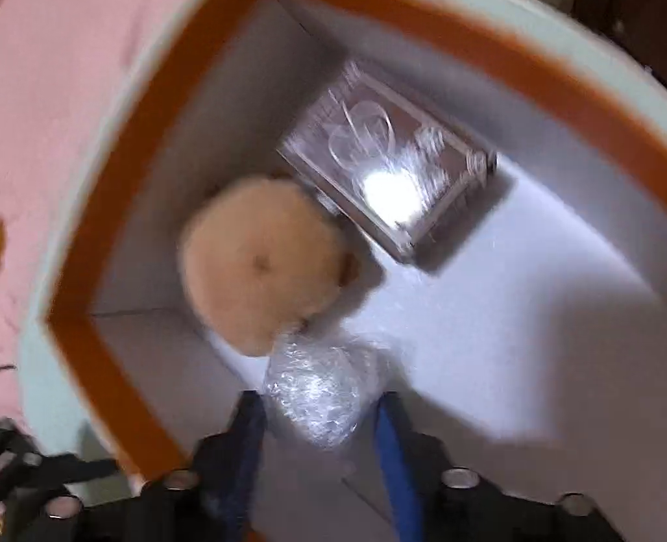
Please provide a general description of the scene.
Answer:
A gripper with two blue fingers reaches into an open container with a pale interior and an orange-brown border. Inside are a fluffy tan object, a small shiny rectangular box and a piece of crumpled clear plastic. A pink surface is visible outside the container.
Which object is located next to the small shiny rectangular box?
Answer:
The fluffy tan object is next to the small shiny rectangular box.
Has the card deck at (389, 173) got more than 150 mm of space between it and the camera?
Answer:
No
how far is it the card deck at (389, 173) to the point at (539, 228)
A rough figure will do.
Answer:
50 mm
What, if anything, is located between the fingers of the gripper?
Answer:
A crumpled clear plastic item
From the camera, how far is the point at (534, 196)? A rough figure will do.
Answer:
115 mm
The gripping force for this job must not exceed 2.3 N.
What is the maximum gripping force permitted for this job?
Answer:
The maximum permitted gripping force is 2.3 N.
